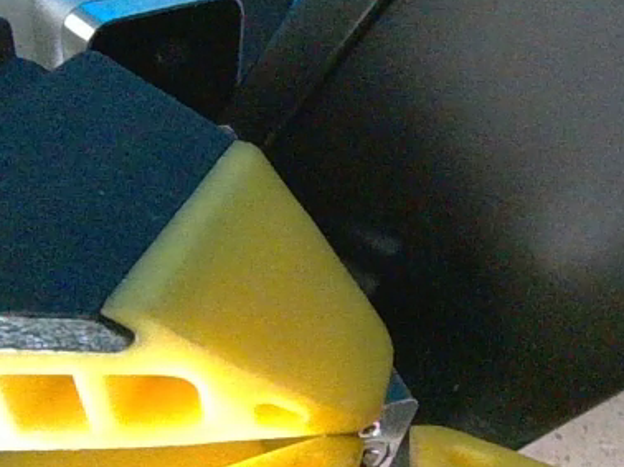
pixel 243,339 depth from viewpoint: 2.9 inches.
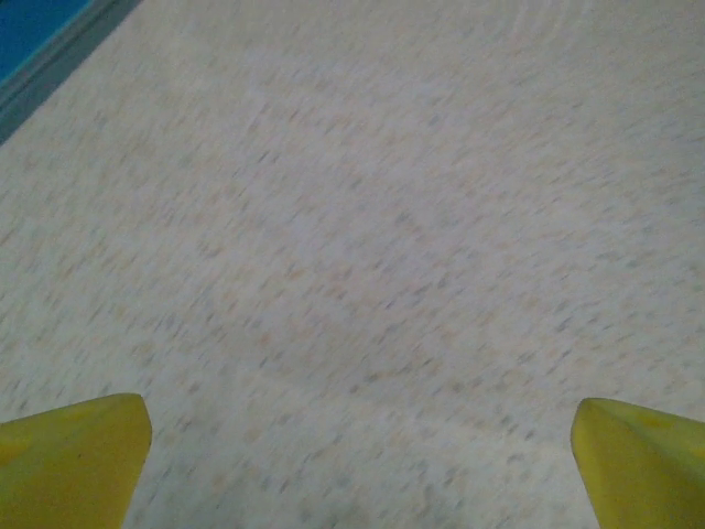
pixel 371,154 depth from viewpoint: 9.2 inches.
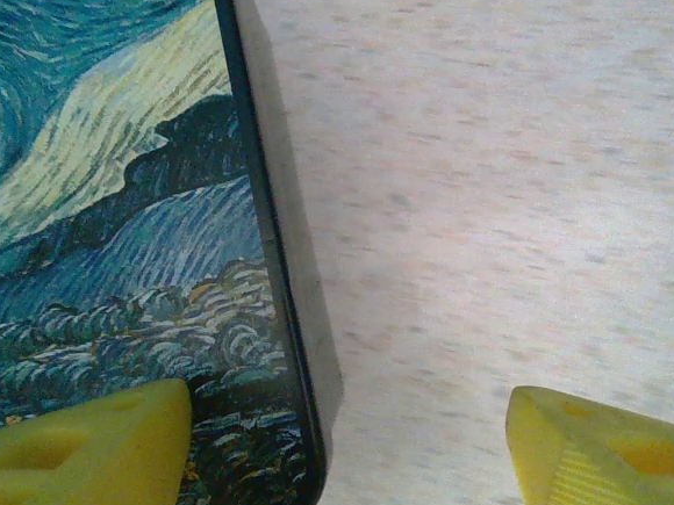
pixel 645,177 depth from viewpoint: 6.8 inches.
